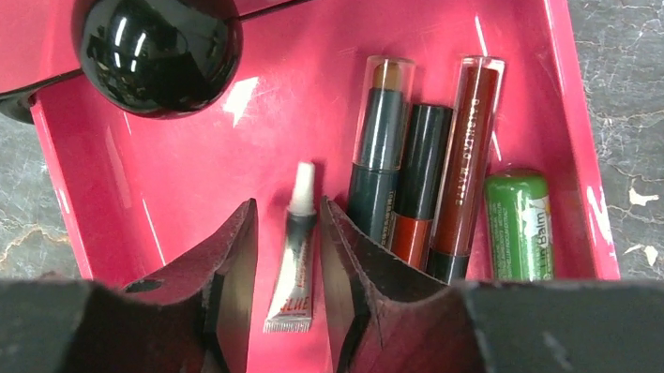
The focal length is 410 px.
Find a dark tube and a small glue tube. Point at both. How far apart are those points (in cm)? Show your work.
Dark tube: pixel (483, 68), depth ≈ 12.8 cm
Small glue tube: pixel (290, 316), depth ≈ 15.5 cm
Offset in the image plane ≈ 10.8 cm
Depth offset = 15.5 - 12.8 = 2.7 cm
Distance = √(offset in the image plane² + depth offset²) = √(10.8² + 2.7²) = 11.1 cm
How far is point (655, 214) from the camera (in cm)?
17.8
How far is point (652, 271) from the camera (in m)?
0.177
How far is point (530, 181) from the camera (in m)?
0.124
